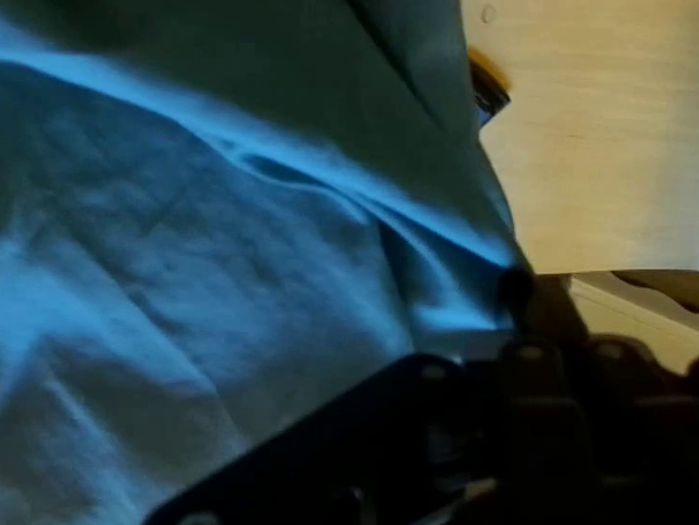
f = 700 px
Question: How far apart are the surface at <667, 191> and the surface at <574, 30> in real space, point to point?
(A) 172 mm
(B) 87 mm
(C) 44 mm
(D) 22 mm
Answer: A

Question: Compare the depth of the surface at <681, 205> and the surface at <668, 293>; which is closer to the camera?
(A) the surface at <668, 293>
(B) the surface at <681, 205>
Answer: B

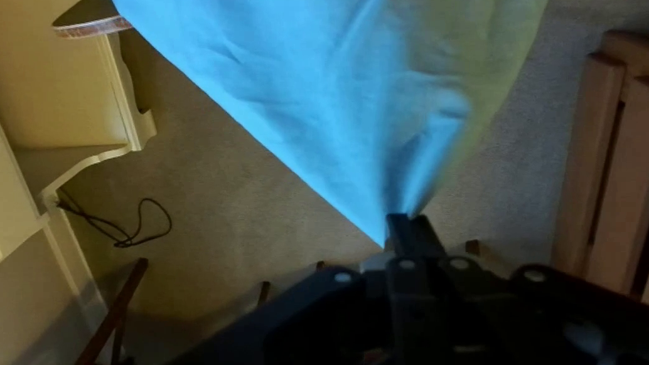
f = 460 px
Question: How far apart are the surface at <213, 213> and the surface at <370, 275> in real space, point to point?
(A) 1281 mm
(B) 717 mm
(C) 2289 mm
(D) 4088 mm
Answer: A

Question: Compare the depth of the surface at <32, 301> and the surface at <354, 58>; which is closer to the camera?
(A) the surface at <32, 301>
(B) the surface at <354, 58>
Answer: B

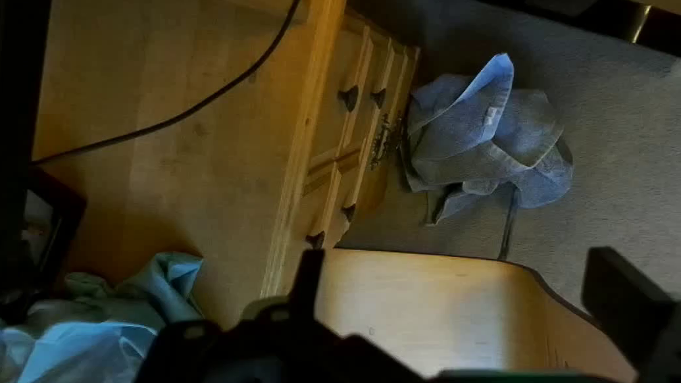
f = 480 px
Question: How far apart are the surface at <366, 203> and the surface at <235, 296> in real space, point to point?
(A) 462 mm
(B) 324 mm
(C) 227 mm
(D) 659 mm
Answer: A

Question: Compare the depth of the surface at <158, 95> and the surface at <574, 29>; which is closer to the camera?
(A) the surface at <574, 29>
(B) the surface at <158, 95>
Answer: B

